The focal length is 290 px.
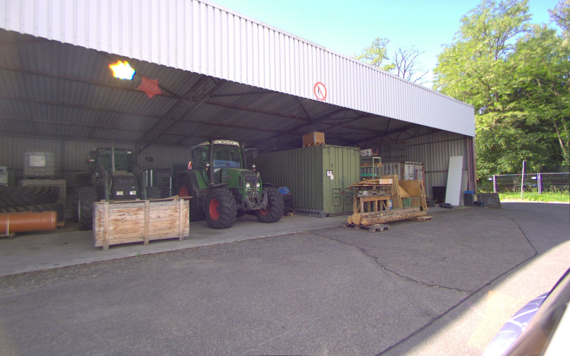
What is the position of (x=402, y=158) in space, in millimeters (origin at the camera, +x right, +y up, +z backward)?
(8529, 1098, -20762)

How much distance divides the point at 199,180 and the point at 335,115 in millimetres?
9436

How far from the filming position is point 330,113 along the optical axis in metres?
15.9

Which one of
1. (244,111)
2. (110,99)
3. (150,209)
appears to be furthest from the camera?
(244,111)

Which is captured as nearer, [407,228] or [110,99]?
[407,228]

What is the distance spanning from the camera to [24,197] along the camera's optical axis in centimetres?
887

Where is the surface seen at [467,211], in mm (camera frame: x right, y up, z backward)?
(8425, -1622, -13334)

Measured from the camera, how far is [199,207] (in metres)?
10.4

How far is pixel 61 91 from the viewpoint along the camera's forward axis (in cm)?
1125

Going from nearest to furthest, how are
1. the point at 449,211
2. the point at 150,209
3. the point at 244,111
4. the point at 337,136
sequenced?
the point at 150,209 < the point at 449,211 < the point at 244,111 < the point at 337,136

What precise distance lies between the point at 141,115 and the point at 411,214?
12.8 meters

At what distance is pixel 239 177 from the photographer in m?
9.70

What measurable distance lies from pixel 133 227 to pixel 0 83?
337 inches

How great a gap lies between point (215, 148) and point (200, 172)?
102 centimetres

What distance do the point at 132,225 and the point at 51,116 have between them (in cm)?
1103

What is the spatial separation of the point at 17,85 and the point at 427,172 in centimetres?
2116

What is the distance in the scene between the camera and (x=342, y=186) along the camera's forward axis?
12.6 metres

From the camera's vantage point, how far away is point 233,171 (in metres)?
10.0

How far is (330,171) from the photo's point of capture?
12.2 meters

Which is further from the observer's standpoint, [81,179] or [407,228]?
[81,179]

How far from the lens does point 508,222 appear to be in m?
9.86

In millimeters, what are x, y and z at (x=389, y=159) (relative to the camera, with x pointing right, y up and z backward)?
(7926, 1056, -21467)

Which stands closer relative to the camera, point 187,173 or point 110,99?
point 187,173
